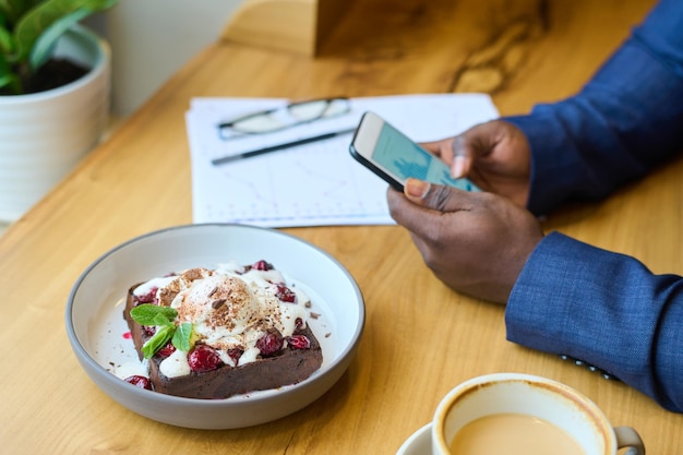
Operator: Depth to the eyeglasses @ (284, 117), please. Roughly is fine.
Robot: 1.26 m
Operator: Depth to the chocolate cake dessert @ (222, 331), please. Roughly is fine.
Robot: 0.89 m
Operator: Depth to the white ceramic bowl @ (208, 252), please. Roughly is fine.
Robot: 1.02 m
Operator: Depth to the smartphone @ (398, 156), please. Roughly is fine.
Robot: 1.03 m
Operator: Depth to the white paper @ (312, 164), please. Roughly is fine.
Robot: 1.19 m
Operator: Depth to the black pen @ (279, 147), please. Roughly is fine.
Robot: 1.20 m
